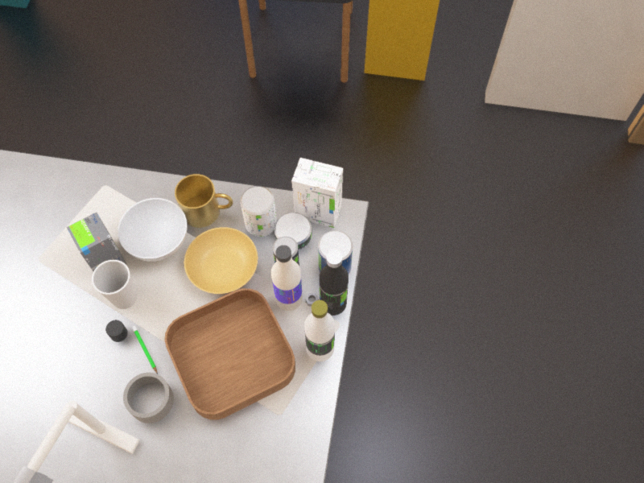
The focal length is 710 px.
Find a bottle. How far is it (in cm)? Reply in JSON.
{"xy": [334, 283], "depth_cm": 140.0}
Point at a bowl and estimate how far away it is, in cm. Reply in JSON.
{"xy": [152, 229], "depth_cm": 162.9}
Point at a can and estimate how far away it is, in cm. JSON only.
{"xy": [258, 211], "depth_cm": 153.0}
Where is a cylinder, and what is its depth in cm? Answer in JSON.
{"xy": [116, 331], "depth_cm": 148.5}
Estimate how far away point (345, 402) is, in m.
2.305
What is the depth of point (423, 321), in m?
2.431
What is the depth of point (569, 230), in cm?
259.0
